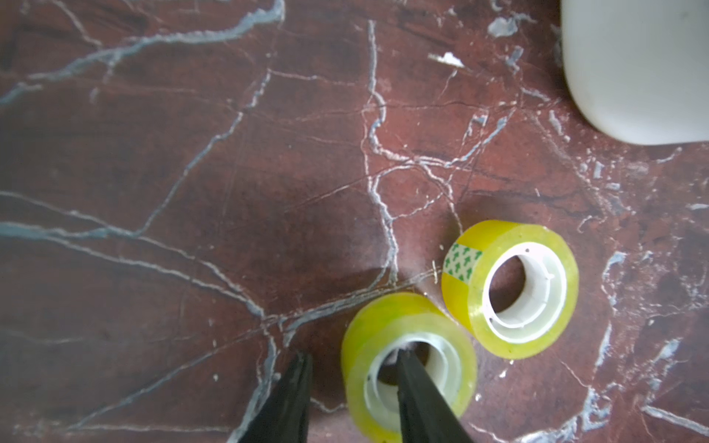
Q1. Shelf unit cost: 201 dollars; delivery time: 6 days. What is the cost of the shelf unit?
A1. 201 dollars

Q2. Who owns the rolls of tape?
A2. I can't tell from the photo who owns them.

Q3. Could you check which is nearer to the camera, point <630, 138> or point <91, 146>?
A3. Point <91, 146>.

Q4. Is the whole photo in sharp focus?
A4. No, parts of it look soft and slightly blurry.

Q5. Camera-to-point <298, 339> range?
A5. 9.6 cm.

Q6. Between point <530, 174> and point <214, 167>, which is further from where the shot was taken?
A6. Point <530, 174>.

Q7. In this picture, how far from the camera is the table at <192, 153>?
A7. 8.4 cm.

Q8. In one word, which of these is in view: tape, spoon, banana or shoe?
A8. Tape

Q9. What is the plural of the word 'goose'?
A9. It is 'geese'.

